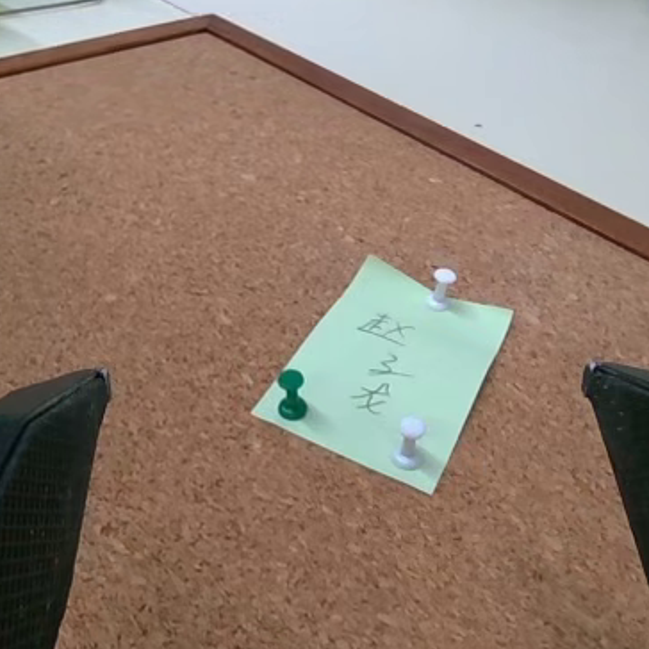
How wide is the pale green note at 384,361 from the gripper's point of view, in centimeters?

5

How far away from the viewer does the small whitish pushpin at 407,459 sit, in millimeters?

176

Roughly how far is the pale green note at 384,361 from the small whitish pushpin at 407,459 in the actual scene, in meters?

0.03

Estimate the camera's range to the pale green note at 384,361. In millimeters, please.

200

